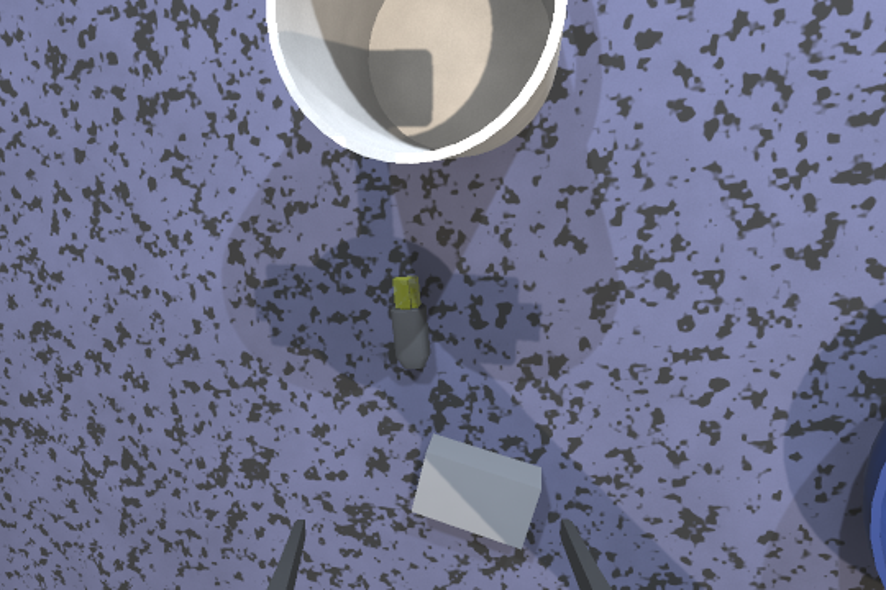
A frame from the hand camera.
- How far must the arm move sideways so the gripper is aligned with the plug at (409, 323)?
- Left 0.003 m.
- If the hand keeps moving straight where it points, how far until the fingertips are level with the block at (478, 490)?
(A) 0.137 m
(B) 0.197 m
- A
- Check whether the end effector's approach axis comes within 0.04 m of point (248, 304).
(A) No
(B) Yes
- A
- need to line up on point (552, 110), how much each way
(A) right 0.060 m and down 0.097 m
(B) left 0.060 m and up 0.097 m
(C) left 0.060 m and down 0.097 m
(D) right 0.060 m and up 0.097 m
- D
- How far am I from point (612, 449), measured at the fingertips?
(A) 0.185 m
(B) 0.098 m
(C) 0.052 m
(D) 0.349 m
- A
- How far sideways must you move the gripper to be aligned with the block at (478, 490)?
(A) right 0.032 m
(B) left 0.032 m
- A
